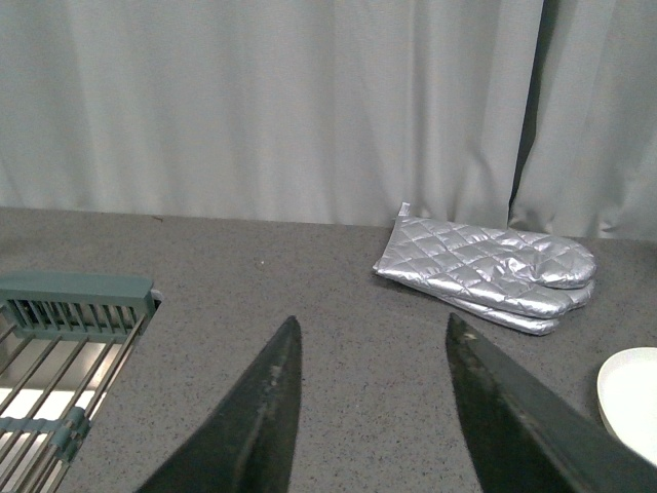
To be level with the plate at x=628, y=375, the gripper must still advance 219 millimetres.
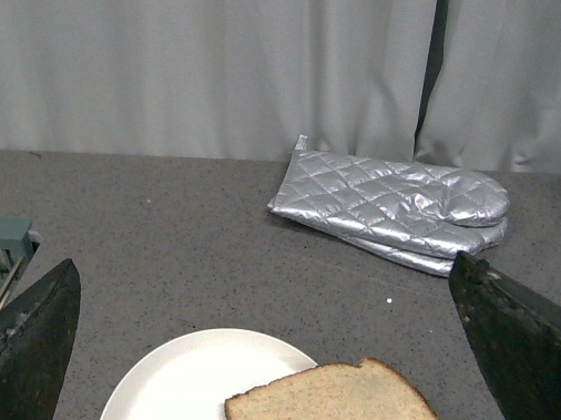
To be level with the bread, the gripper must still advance 119 millimetres.
